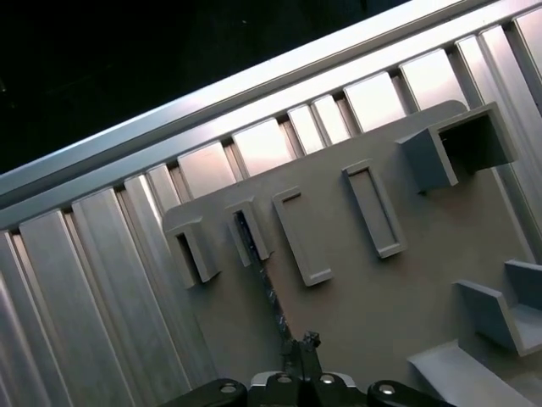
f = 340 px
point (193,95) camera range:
21.9 centimeters
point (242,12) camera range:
104.2 centimeters
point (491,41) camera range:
21.6 centimeters
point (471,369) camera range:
17.8 centimeters
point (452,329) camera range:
20.8 centimeters
